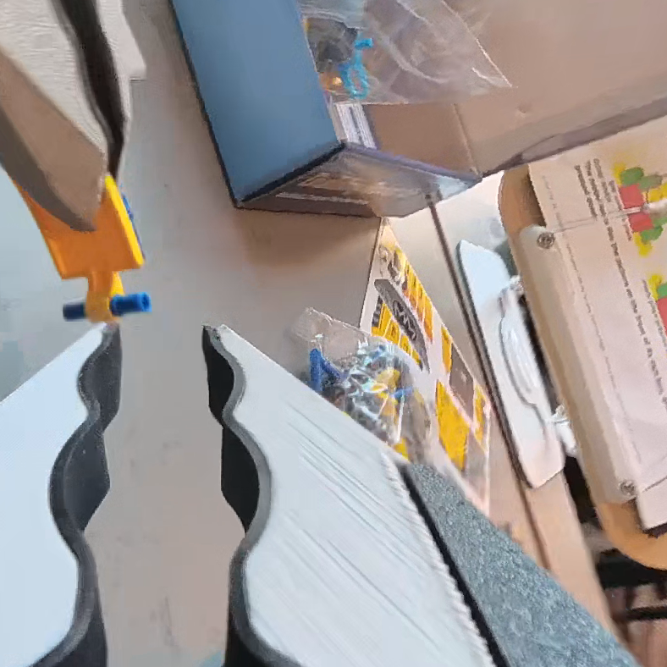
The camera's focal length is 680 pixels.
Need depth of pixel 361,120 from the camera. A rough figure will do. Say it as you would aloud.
Twenty inches.
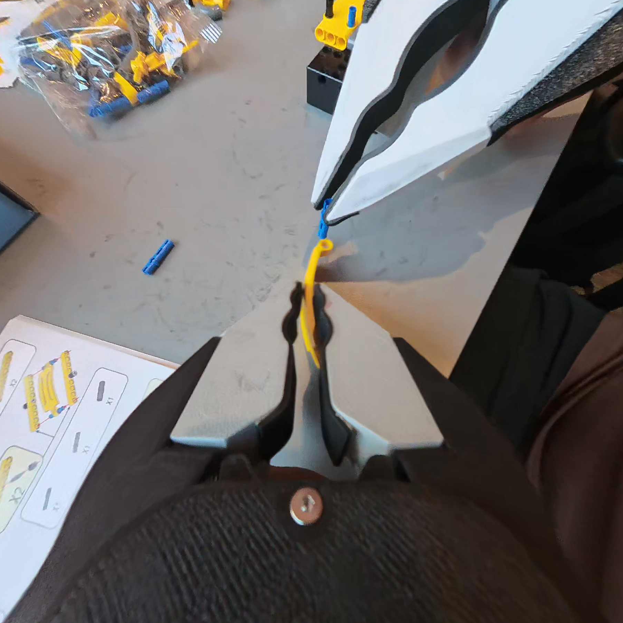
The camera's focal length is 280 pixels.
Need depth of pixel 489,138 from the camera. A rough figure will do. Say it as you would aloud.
Four inches.
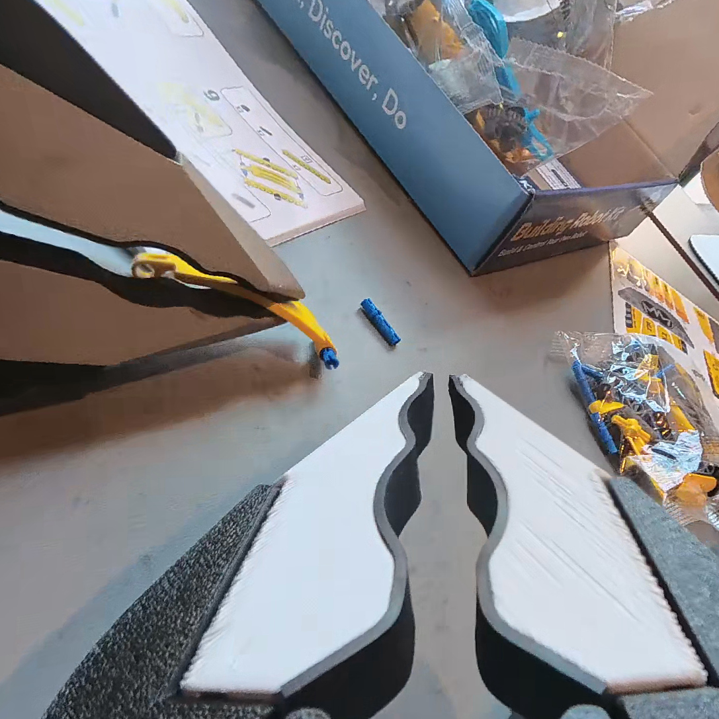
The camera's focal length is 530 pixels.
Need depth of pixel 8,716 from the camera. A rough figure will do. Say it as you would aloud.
Five inches.
